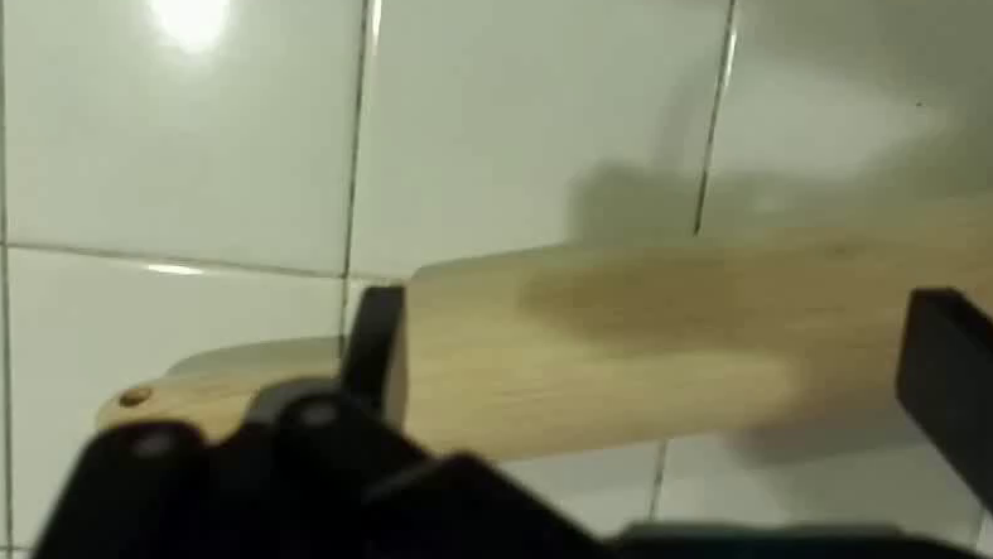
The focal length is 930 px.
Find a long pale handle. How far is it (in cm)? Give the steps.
Location: (579, 347)
Edge pixels: (838, 222), (861, 406)
Apparent span = √((861 - 838)² + (406 - 222)²) = 185 px
Actual span ≈ 5.1 cm
Depth = focal length × actual span / apparent span = 930 × 5.1 / 185 = 25.6 cm
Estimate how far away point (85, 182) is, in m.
0.298
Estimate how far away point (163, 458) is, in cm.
10.4
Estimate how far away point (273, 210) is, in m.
0.300
